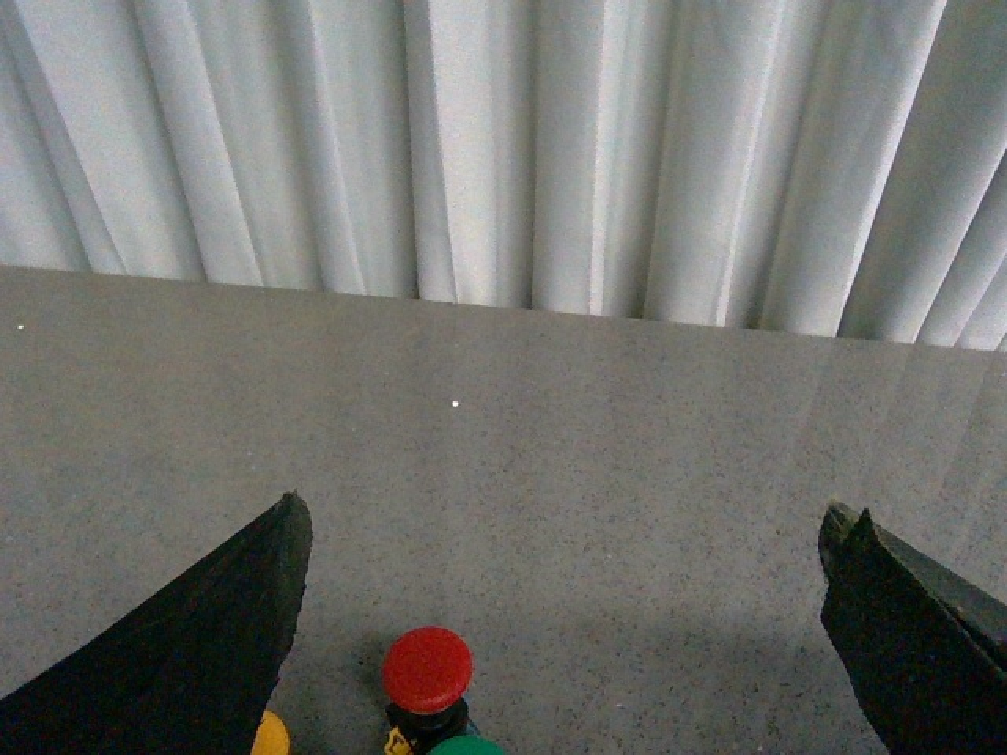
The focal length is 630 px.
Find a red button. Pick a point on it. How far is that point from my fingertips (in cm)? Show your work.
Where the fingertips would meet: pixel (558, 519), depth ≈ 10.2 cm
Red button: pixel (428, 664), depth ≈ 26.2 cm
Forward = object depth - fingertip depth = 26.2 - 10.2 = 16.0 cm
Right of the fingertips ≈ -4.0 cm
Down from the fingertips ≈ 9.5 cm
Total distance = sqrt(forward^2 + right^2 + down^2) = sqrt(16.0^2 + (-4.0)^2 + 9.5^2) = 19.0 cm
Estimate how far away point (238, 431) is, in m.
0.532
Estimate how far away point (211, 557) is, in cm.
8.1
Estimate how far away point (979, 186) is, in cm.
56.5
